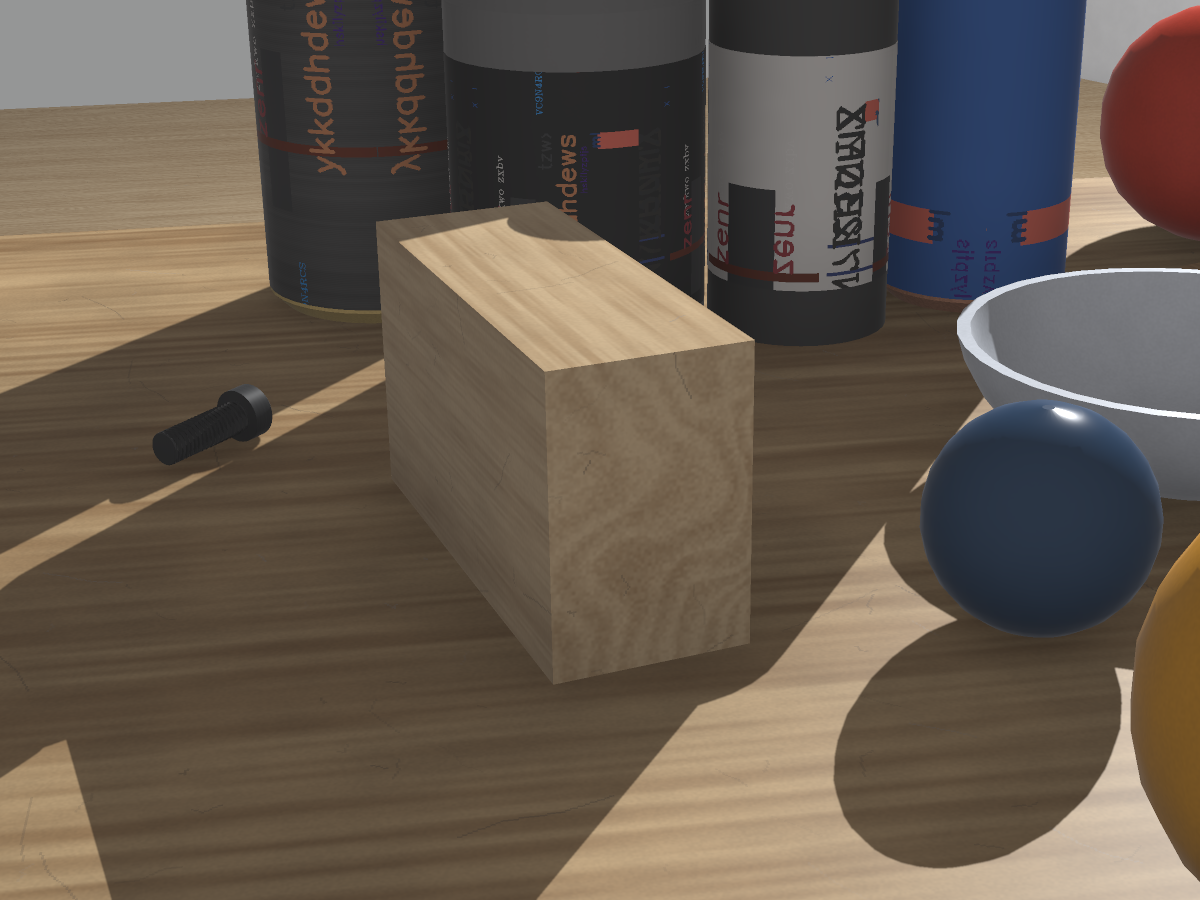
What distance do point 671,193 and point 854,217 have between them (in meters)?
0.056

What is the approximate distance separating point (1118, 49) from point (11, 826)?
4.854 metres

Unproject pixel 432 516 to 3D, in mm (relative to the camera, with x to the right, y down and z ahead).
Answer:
(-34, 14, 395)

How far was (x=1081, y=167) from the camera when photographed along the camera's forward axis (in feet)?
13.389

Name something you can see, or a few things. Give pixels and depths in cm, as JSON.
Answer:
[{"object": "bolt", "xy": [216, 425], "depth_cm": 43.2}]

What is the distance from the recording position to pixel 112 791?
30.6cm

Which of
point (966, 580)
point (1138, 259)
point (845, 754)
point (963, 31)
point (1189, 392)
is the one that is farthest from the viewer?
point (1138, 259)

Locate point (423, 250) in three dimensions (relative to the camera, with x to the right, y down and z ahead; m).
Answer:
(-0.035, -0.040, 0.380)

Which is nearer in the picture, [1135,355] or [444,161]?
[1135,355]

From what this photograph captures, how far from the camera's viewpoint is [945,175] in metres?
0.508

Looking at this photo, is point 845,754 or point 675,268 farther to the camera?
point 675,268

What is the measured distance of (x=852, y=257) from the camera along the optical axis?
1.622ft

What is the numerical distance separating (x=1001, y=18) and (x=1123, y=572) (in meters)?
0.207

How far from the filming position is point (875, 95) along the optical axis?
48.2cm

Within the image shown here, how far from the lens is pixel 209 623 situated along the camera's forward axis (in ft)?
1.180

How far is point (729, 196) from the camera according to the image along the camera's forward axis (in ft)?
1.623

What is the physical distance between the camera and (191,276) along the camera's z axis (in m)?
0.566

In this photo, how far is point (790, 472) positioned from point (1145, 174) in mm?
201
